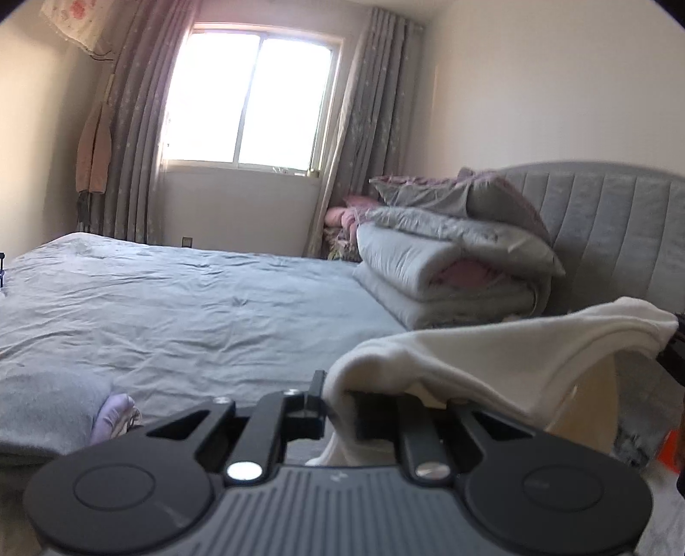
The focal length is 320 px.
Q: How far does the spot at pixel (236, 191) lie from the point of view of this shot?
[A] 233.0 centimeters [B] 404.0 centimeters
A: A
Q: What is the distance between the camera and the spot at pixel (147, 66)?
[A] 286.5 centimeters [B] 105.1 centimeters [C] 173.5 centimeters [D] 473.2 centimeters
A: C
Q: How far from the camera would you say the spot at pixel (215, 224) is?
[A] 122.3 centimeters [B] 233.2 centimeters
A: B
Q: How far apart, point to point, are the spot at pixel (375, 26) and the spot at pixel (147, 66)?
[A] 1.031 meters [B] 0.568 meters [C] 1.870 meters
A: C
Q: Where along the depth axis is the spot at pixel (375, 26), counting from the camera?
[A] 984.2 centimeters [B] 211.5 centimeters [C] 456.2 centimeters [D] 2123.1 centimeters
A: B
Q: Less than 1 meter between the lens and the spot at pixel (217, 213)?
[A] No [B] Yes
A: A
